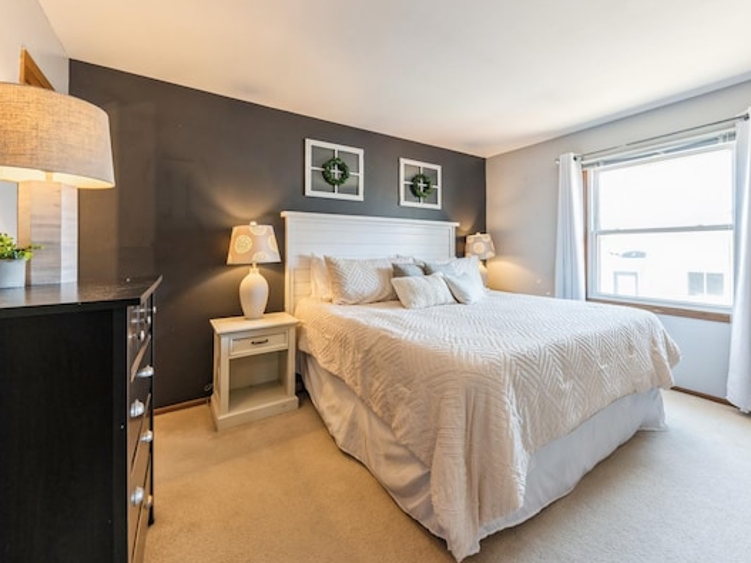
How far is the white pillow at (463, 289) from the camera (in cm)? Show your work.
Edge pixels: (441, 276), (484, 295)
Actual size ~ 38.5 cm
Apparent size = sqrt((484 - 441)**2 + (295 - 276)**2) = 47 px
Focal length ~ 340 px
Depth = focal length * actual size / apparent size = 340 * 38.5 / 47 = 278.5 cm
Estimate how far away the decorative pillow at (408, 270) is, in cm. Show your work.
Edge pixels: (392, 270), (424, 269)
Actual size ~ 26.8 cm
Apparent size = sqrt((424 - 392)**2 + (270 - 269)**2) = 32 px
Depth = focal length * actual size / apparent size = 340 * 26.8 / 32 = 284.8 cm
